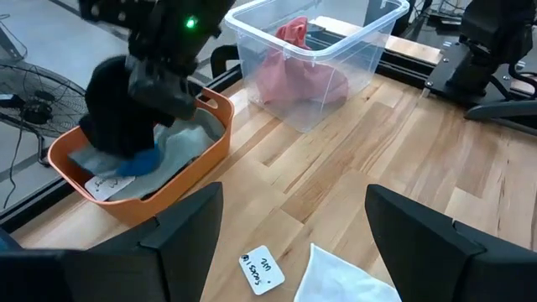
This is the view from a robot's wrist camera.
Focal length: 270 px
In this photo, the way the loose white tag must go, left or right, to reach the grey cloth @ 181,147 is left.
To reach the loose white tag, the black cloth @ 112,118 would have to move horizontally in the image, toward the right.
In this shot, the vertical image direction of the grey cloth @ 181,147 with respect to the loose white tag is up.
